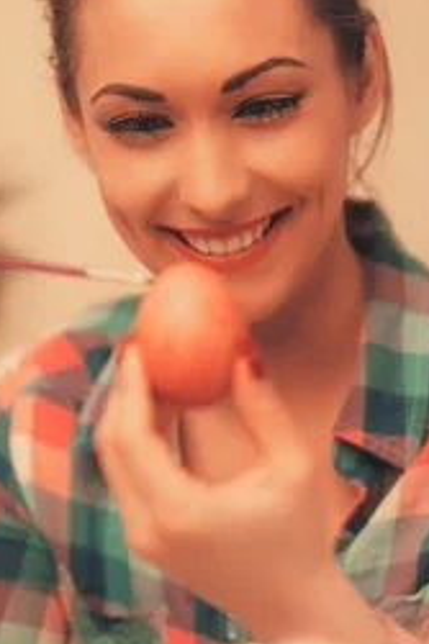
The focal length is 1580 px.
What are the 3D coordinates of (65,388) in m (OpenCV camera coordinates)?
(-0.13, 0.06, 1.40)

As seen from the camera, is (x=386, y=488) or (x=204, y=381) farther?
(x=386, y=488)

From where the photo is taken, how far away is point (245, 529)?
0.70m

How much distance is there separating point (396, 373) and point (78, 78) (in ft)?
1.14

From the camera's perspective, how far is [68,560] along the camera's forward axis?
1325 millimetres

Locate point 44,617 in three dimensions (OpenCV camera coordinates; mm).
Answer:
(-142, 247, 1310)

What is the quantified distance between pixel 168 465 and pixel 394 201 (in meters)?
1.74

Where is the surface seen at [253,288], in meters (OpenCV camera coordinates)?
(0.03, -0.02, 1.19)

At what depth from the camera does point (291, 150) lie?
1.15m

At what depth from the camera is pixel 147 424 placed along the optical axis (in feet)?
2.41

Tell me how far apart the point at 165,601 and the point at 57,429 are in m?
0.18

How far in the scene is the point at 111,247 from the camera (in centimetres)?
265

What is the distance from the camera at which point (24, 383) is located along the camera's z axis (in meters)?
1.41

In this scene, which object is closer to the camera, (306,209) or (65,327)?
(306,209)

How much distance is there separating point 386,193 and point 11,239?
27.3 inches

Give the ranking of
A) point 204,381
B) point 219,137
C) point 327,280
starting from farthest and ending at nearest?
point 327,280
point 219,137
point 204,381

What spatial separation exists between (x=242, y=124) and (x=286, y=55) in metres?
0.06

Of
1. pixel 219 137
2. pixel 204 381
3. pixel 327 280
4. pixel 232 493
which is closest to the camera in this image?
pixel 232 493

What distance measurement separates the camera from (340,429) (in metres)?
1.28

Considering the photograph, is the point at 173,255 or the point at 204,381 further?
the point at 173,255

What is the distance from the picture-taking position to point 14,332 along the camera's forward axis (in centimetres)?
281

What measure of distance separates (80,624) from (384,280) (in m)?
0.39

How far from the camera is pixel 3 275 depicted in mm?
2759
